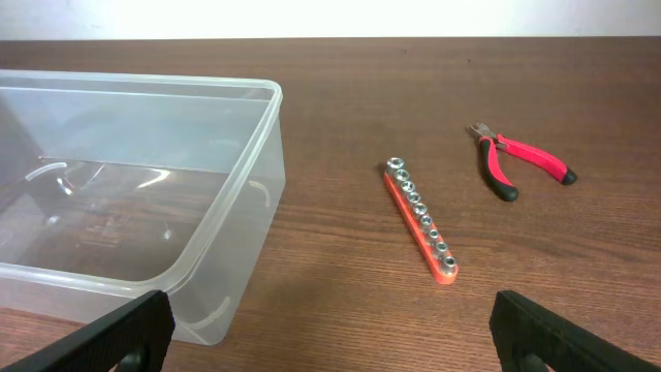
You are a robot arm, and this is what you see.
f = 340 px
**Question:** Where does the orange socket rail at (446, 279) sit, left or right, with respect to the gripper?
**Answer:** right

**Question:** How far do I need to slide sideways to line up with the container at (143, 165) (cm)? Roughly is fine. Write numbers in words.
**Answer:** twenty centimetres to the left

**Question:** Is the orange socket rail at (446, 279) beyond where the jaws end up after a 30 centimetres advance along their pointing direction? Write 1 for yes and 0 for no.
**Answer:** 0

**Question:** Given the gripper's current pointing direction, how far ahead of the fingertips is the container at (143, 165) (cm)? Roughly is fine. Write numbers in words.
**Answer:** twenty-seven centimetres

